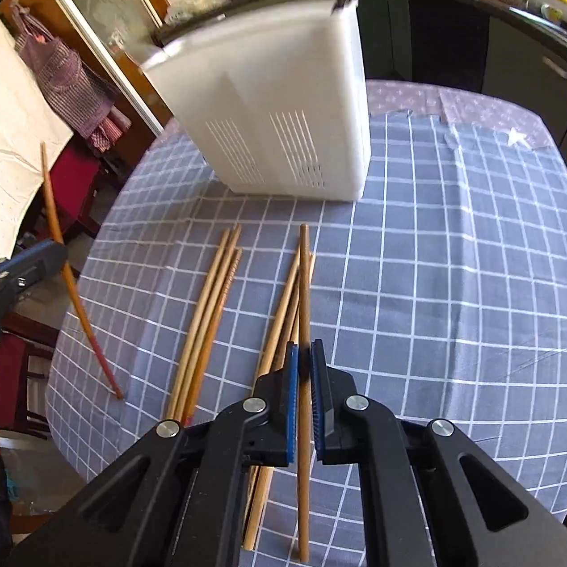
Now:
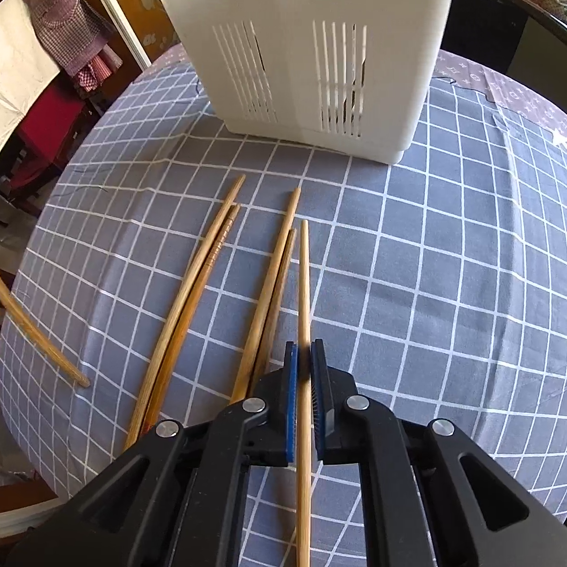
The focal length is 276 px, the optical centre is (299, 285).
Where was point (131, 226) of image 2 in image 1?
[166, 271]
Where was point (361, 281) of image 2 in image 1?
[336, 292]
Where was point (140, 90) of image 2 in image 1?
[156, 158]
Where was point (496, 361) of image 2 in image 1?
[455, 340]
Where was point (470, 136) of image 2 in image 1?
[422, 160]
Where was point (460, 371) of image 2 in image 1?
[422, 351]
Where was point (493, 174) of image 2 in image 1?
[443, 189]
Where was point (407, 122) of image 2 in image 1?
[353, 168]
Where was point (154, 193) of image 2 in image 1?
[182, 245]
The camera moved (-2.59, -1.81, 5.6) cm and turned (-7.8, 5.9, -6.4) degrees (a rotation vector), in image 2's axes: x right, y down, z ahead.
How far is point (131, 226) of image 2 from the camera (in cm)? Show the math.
Same point in image 1: (166, 271)
Lens distortion: too large to triangulate
Depth by eye ≈ 17.4 cm
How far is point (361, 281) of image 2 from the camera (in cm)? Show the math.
Same point in image 1: (336, 292)
Lens distortion: small
Corrected for the turn = (336, 292) rotated by (7.8, -5.9, 6.4) degrees = (309, 257)
Disparity in x = 309 - 361 = -52 px
Pixels from centre = 309 - 299 = 10 px
Depth = (focal length · move right - pixels from centre · move ahead) / disparity = (276 · (-2.59) - 10 · 5.6) / (-52) = (-714.84 - 56) / (-52) = -770.84 / (-52) = 14.8 cm
